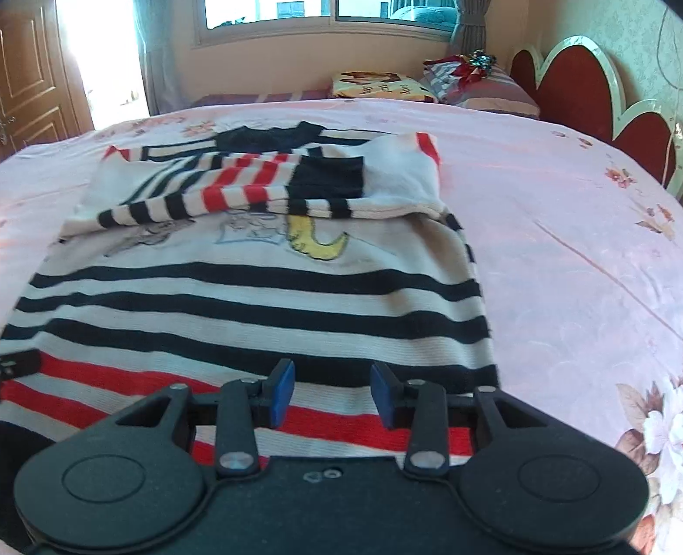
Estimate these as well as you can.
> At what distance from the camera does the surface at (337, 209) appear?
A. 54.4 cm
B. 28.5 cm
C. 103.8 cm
B.
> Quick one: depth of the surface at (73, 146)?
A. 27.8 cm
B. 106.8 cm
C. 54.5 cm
C.
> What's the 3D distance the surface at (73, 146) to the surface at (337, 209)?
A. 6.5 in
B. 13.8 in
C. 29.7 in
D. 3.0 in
C.
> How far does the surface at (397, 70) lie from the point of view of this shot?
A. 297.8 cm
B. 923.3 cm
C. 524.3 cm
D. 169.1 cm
D.
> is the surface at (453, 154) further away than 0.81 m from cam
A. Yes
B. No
B.
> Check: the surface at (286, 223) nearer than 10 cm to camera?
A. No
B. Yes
A.
